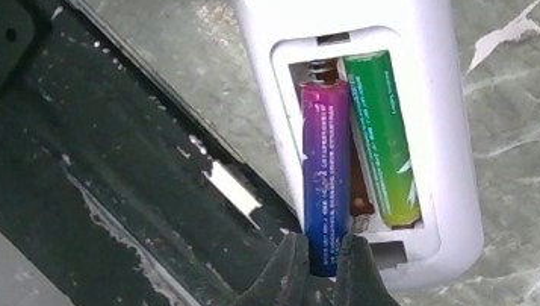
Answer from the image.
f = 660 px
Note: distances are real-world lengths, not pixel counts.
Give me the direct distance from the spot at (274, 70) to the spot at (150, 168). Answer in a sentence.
The vector from the spot at (274, 70) to the spot at (150, 168) has a length of 7.9 inches.
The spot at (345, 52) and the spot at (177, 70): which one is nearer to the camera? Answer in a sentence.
From the camera's viewpoint, the closer of the spot at (345, 52) and the spot at (177, 70) is the spot at (345, 52).
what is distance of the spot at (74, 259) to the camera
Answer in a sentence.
From the viewpoint of this photo, the spot at (74, 259) is 13.9 inches away.
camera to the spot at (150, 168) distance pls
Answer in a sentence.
By my estimate, the spot at (150, 168) is 13.0 inches from the camera.
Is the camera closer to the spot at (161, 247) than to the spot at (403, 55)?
no
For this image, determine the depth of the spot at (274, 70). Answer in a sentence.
From the viewpoint of this photo, the spot at (274, 70) is 5.5 inches away.
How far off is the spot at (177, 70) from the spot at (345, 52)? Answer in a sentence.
As the crow flies, the spot at (345, 52) to the spot at (177, 70) is 7.6 inches.
